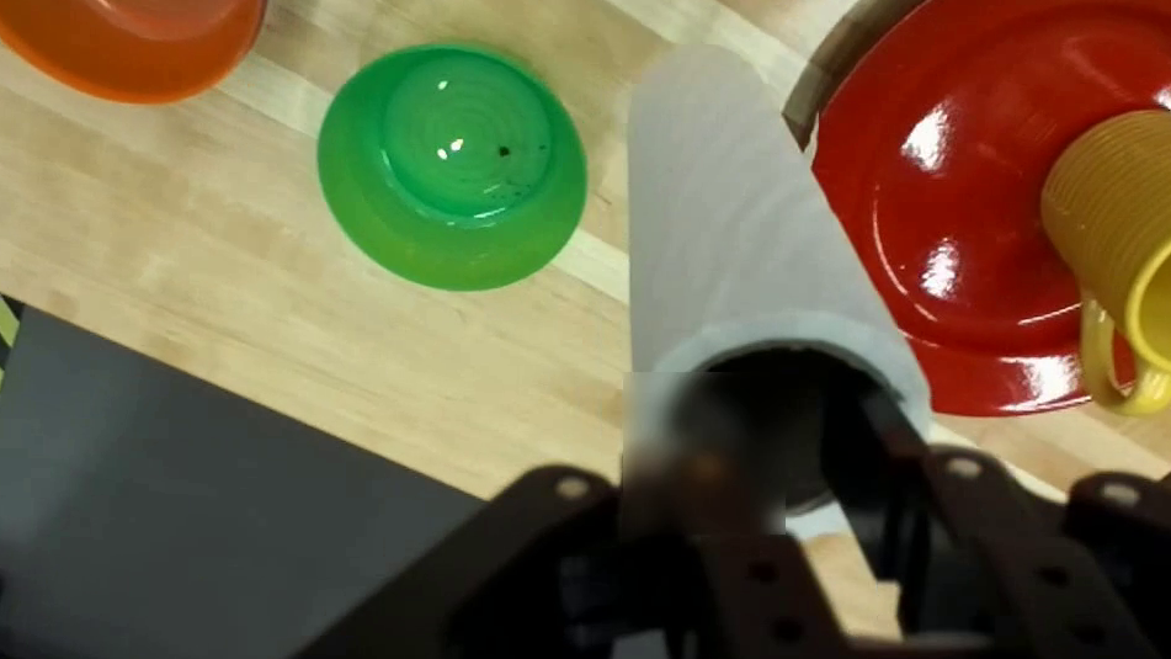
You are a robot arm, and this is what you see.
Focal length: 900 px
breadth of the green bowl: 5 inches
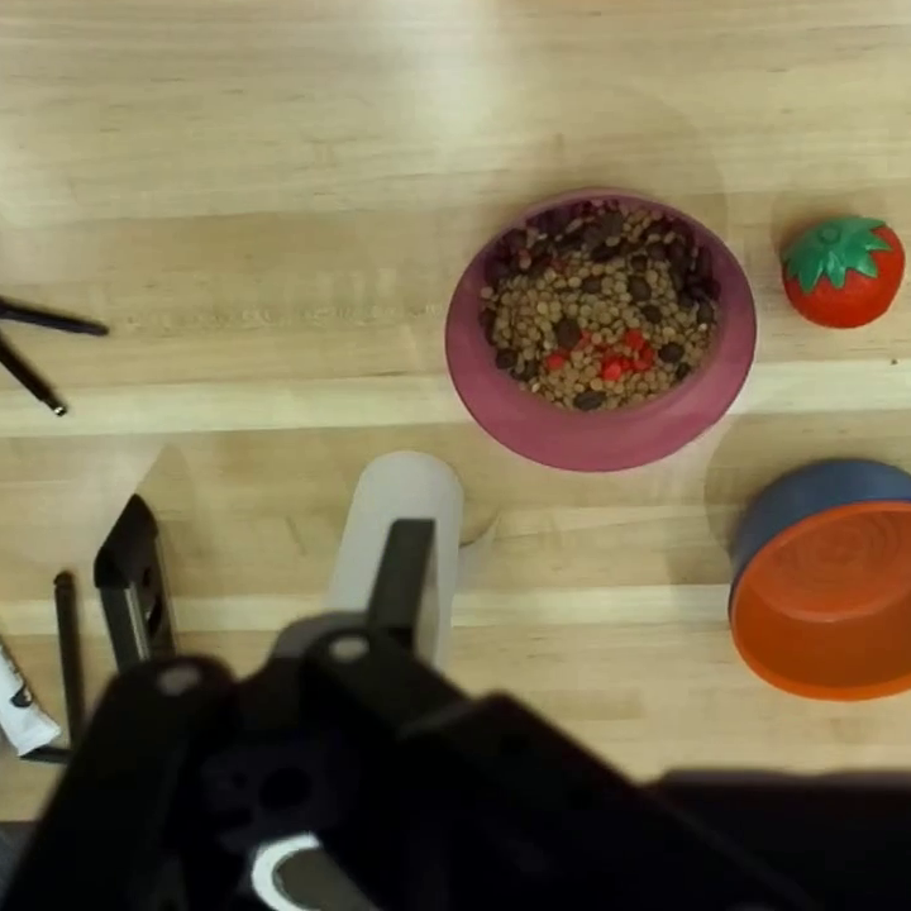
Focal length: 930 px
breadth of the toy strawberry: 2 inches
